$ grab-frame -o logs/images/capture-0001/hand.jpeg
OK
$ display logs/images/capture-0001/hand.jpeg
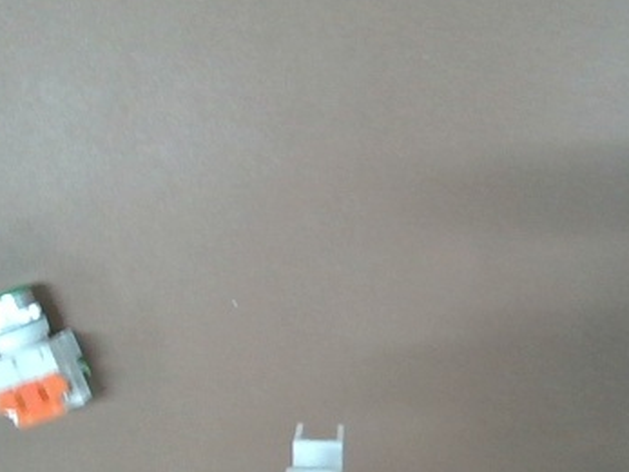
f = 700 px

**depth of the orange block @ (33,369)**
Around 13.0 inches.

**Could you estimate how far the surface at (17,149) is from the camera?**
Around 13.7 inches.

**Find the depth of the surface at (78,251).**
Around 13.9 inches.

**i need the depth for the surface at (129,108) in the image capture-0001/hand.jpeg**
Around 13.5 inches.

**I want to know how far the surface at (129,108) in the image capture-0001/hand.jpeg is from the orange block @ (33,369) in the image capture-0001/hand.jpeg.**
Around 5.1 inches.

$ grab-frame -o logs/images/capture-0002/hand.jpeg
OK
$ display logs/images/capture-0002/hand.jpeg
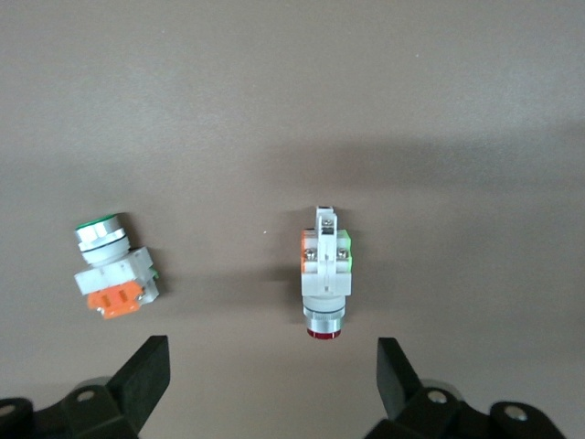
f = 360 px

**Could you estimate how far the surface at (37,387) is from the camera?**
Around 10.7 inches.

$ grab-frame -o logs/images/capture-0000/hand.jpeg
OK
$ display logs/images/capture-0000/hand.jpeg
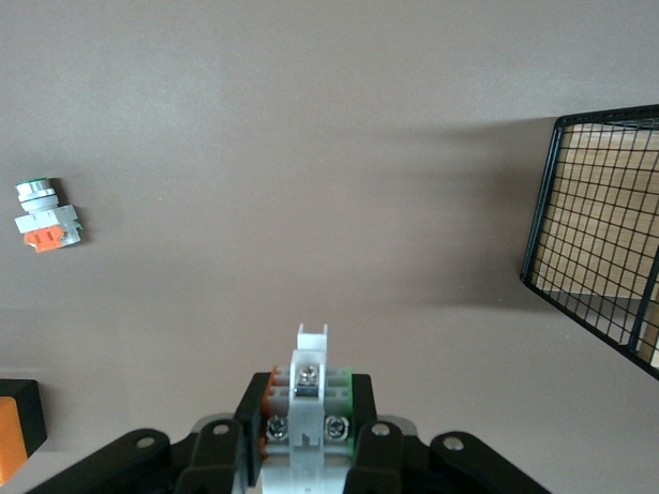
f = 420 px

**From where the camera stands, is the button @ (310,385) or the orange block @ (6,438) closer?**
The button.

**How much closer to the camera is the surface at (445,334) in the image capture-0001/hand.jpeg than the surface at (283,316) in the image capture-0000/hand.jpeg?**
2.9 inches.

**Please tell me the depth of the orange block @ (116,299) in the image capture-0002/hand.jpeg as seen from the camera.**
Around 8.9 inches.

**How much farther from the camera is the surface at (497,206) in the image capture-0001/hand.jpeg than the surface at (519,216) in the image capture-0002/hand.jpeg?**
3.7 inches.

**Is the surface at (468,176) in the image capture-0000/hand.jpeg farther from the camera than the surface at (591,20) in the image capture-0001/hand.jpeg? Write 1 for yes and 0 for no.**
1

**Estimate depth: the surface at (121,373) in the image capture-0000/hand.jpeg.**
Around 17.2 inches.

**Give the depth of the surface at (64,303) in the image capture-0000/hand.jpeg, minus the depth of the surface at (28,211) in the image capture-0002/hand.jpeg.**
7.0 inches.

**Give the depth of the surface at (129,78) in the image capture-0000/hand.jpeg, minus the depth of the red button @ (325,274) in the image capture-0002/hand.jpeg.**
5.9 inches.

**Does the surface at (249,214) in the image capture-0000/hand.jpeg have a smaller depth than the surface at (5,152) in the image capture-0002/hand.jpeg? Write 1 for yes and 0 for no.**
0

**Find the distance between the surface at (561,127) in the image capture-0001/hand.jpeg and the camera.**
Around 13.0 inches.

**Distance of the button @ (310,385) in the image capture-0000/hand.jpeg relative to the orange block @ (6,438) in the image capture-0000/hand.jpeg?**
Around 17.0 inches.

